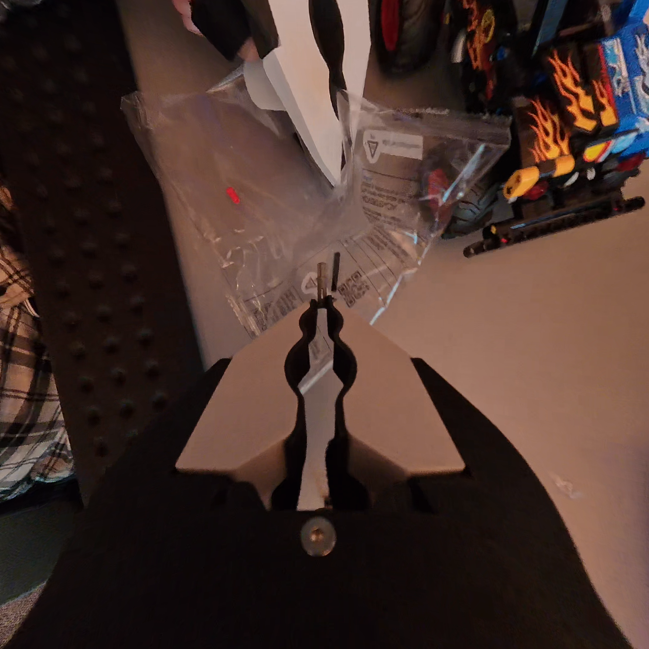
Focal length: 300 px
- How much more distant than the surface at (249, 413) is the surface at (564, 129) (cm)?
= 6.3
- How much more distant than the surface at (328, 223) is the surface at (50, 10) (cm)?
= 2.6
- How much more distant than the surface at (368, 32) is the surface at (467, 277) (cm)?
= 6.7
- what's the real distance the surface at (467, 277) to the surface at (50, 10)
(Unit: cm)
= 33.1
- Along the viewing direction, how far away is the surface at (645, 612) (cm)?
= 21.0
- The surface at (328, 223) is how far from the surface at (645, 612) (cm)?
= 35.0
